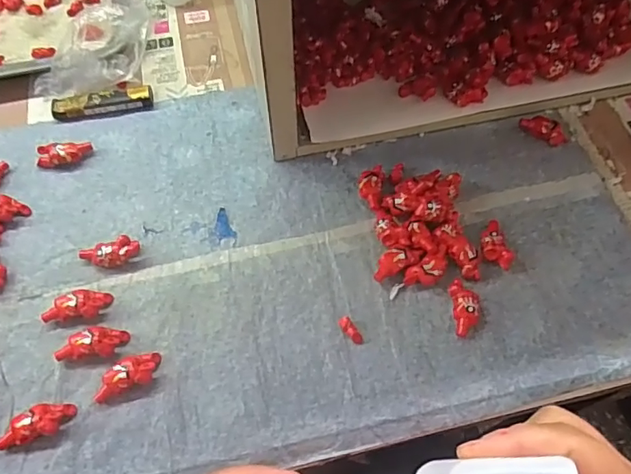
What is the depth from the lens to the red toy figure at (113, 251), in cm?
35.9
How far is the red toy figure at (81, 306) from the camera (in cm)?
34.0
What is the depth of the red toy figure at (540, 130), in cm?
41.6
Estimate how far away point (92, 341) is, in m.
0.320
